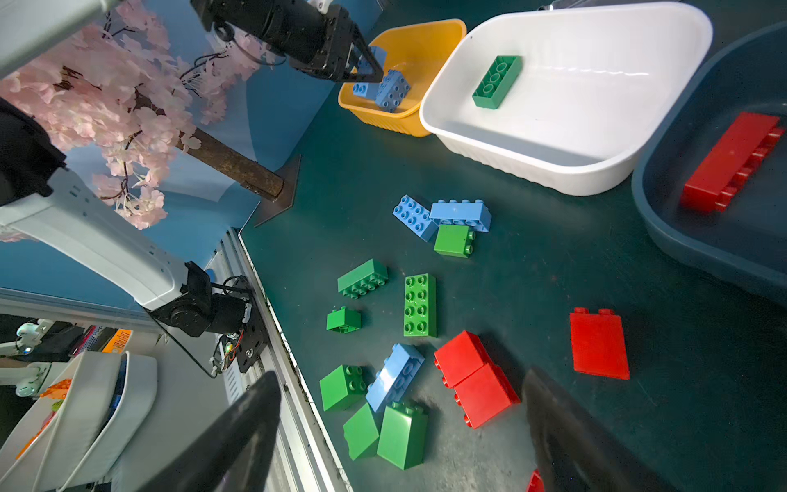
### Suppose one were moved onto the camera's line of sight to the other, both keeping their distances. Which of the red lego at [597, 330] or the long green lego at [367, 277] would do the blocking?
the red lego

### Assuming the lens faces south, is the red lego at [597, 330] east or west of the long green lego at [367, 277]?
west

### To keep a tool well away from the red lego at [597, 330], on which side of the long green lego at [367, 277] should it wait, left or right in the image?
left

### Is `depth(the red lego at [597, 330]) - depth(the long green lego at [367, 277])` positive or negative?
negative

